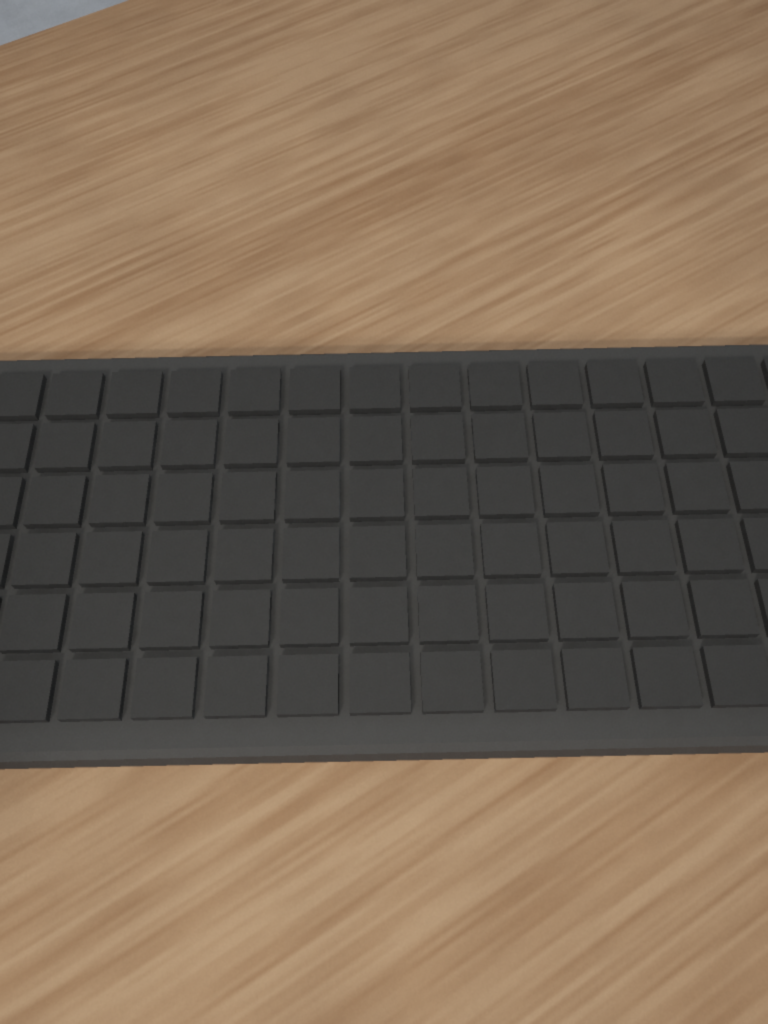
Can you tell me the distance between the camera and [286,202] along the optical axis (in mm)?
325

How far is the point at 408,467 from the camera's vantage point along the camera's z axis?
25.4cm

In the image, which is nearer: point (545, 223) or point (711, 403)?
point (711, 403)

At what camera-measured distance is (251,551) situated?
0.782 ft

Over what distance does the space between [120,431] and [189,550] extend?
48 millimetres

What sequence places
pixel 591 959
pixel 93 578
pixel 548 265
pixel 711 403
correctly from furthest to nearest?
1. pixel 548 265
2. pixel 711 403
3. pixel 93 578
4. pixel 591 959

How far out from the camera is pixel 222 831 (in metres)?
0.220

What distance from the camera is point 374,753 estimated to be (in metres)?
0.217

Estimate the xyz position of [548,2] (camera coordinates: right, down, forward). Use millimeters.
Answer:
(75, -233, 382)

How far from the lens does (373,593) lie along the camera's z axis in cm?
23.2

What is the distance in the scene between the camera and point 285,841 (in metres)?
0.219

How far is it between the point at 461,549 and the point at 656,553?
5.5 centimetres

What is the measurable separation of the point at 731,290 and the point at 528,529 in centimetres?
13.5

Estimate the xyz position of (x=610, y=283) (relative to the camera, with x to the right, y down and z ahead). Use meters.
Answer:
(0.083, -0.083, 0.305)

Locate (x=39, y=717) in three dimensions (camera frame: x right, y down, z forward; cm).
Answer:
(-9.0, 5.3, 21.7)

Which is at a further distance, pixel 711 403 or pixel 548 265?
pixel 548 265

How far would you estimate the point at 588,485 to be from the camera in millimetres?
247

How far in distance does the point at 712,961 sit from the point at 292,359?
206 millimetres

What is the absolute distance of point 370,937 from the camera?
0.208 metres

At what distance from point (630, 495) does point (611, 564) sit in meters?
0.022

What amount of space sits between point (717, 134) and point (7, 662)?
32.8cm

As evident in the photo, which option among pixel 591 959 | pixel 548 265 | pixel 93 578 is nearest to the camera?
pixel 591 959

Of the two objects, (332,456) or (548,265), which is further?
(548,265)
